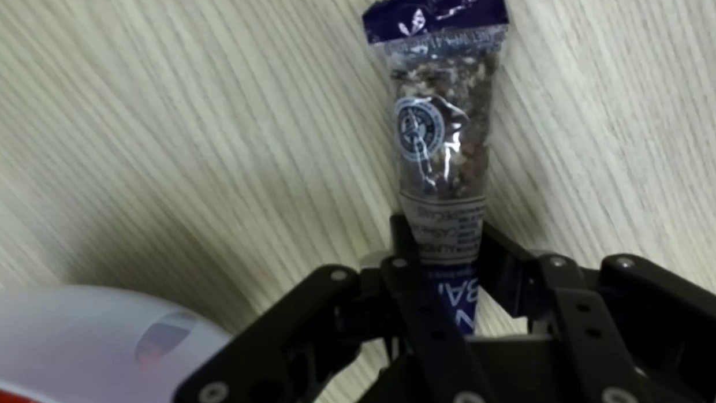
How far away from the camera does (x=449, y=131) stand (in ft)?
0.43

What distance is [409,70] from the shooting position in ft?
0.42

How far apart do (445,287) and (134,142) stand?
134 mm

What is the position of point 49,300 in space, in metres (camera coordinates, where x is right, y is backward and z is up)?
(-0.096, -0.133, -0.031)

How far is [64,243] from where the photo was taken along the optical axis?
0.629ft

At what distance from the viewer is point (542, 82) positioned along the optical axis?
0.14m

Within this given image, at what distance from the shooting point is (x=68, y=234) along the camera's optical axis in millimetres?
190

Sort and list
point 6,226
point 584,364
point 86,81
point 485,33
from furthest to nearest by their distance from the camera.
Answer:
point 6,226, point 86,81, point 485,33, point 584,364

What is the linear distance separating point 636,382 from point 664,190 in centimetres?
11.1

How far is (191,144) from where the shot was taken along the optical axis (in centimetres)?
16.8

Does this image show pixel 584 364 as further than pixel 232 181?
No

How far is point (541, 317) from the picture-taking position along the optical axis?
0.11 meters

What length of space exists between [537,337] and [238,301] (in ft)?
0.45

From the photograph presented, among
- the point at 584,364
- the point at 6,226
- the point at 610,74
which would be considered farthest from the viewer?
the point at 6,226

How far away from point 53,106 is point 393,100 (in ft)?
0.45

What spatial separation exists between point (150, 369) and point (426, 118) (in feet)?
0.36

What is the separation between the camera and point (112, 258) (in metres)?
0.19

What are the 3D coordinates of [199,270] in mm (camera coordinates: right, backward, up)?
(-70, -189, -31)

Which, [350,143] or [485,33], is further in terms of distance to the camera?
[350,143]

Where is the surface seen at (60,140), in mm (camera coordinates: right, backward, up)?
(-121, -174, 25)

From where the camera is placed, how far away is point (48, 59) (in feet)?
0.53

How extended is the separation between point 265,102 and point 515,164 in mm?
96

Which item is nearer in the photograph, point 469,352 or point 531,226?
point 469,352
